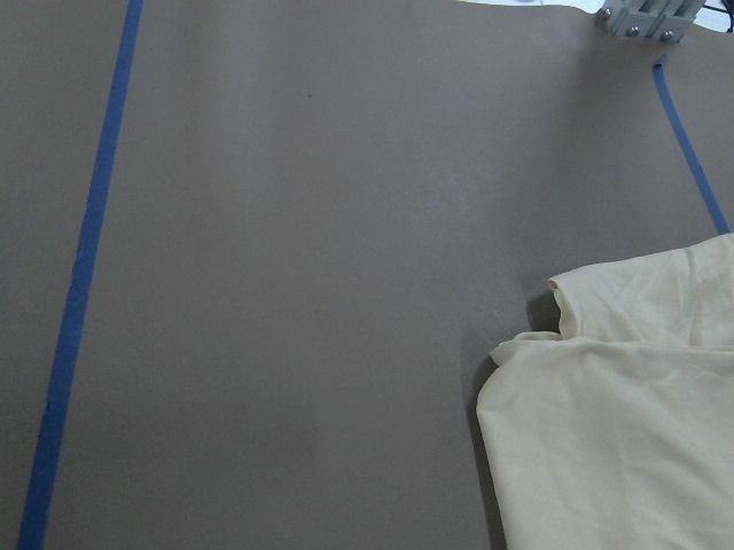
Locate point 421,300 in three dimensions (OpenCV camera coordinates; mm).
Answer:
(30, 13, 296)

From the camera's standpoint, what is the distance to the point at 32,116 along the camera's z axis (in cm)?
31.0

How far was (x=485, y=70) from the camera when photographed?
39.3 centimetres

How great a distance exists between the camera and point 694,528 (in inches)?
9.63

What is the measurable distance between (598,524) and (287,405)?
0.15 m

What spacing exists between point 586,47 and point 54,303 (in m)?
0.42

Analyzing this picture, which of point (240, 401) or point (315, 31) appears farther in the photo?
point (315, 31)

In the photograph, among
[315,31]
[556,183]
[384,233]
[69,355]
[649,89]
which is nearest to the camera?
[69,355]

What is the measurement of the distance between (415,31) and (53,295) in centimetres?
30.5

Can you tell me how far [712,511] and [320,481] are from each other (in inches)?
7.27

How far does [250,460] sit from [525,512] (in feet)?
0.42

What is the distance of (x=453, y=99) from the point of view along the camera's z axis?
1.227ft

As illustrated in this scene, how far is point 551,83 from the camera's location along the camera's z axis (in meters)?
0.40

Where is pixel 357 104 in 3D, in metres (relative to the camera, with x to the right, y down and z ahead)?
(-0.007, -0.116, 0.356)

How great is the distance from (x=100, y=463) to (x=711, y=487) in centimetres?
28.4

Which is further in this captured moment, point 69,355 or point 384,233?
point 384,233

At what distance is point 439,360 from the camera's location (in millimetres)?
281

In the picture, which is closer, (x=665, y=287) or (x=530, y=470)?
(x=530, y=470)

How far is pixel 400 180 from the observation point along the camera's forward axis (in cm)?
33.3

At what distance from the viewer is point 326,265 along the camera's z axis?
29.6 centimetres

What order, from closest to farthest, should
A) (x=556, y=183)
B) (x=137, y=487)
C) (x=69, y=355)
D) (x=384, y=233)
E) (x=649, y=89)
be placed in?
1. (x=137, y=487)
2. (x=69, y=355)
3. (x=384, y=233)
4. (x=556, y=183)
5. (x=649, y=89)

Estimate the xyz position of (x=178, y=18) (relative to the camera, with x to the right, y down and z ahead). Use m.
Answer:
(-0.130, -0.179, 0.366)

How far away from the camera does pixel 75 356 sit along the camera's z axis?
252 millimetres
